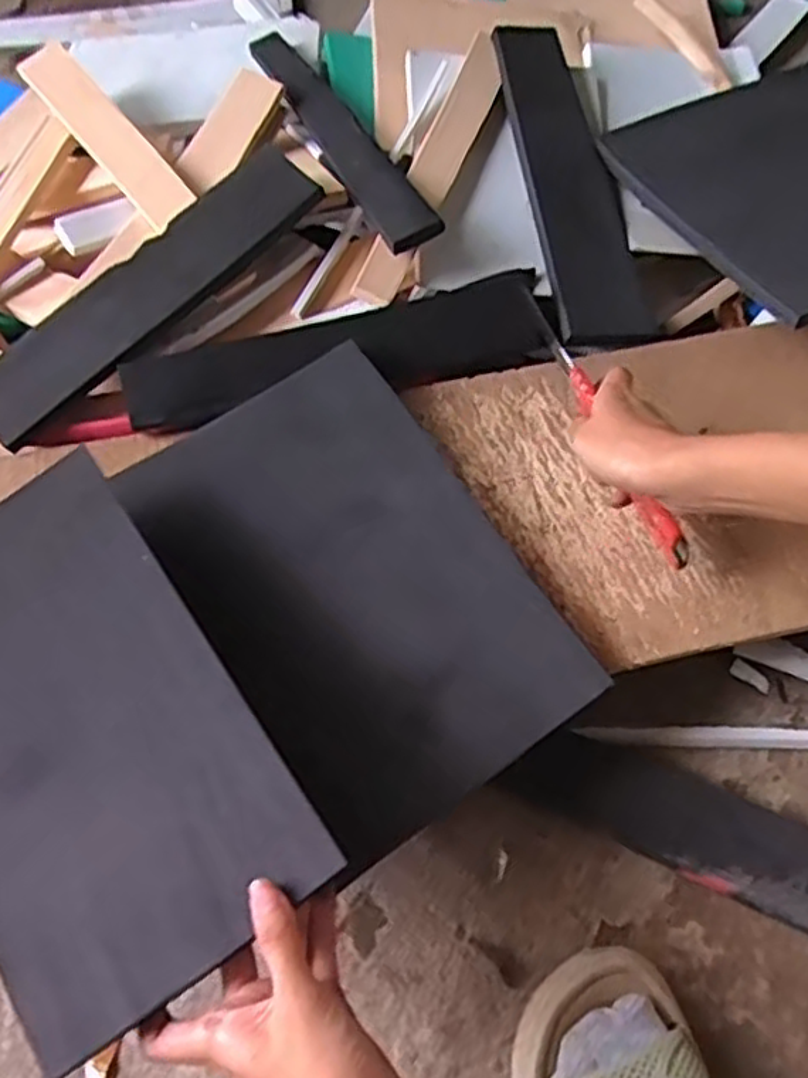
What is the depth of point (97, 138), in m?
0.640
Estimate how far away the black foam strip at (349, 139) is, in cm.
64.3
